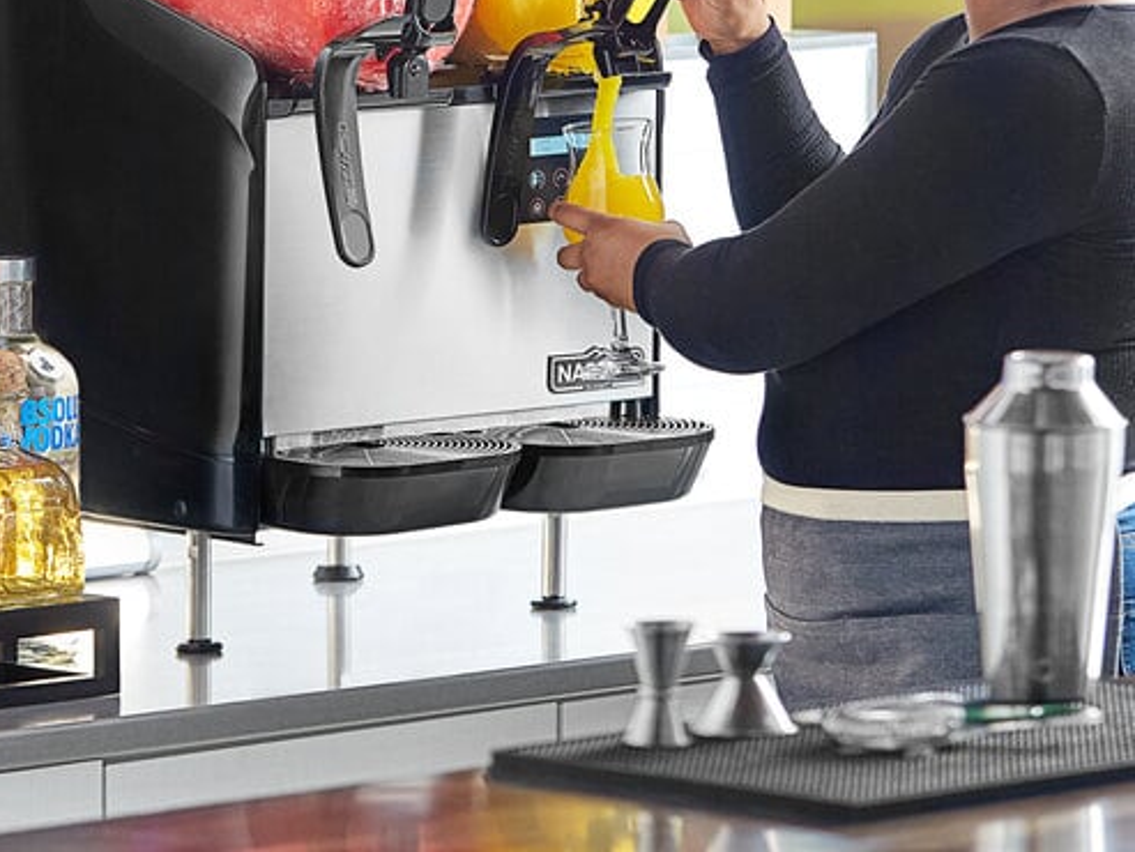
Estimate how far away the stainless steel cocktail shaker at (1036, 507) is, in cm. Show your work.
Endpoints: (1044, 351), (1044, 706)
True size ≈ 24.8 cm
Size in pixels = 706 − 351 = 355 px
Focal length ≈ 5890 px
Distance from the camera = focal length × true size ÷ size in pixels = 5890 × 24.8 ÷ 355 = 411.5 cm
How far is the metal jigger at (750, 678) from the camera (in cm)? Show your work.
Endpoints: (744, 630), (744, 739)
True size ≈ 7.6 cm
Size in pixels = 739 − 630 = 109 px
Distance from the camera = focal length × true size ÷ size in pixels = 5890 × 7.6 ÷ 109 = 410.7 cm
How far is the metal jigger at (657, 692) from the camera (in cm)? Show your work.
Endpoints: (659, 619), (654, 749)
True size ≈ 9.0 cm
Size in pixels = √((659 − 654)² + (749 − 619)²) = 130 px
Distance from the camera = focal length × true size ÷ size in pixels = 5890 × 9.0 ÷ 130 = 407.8 cm
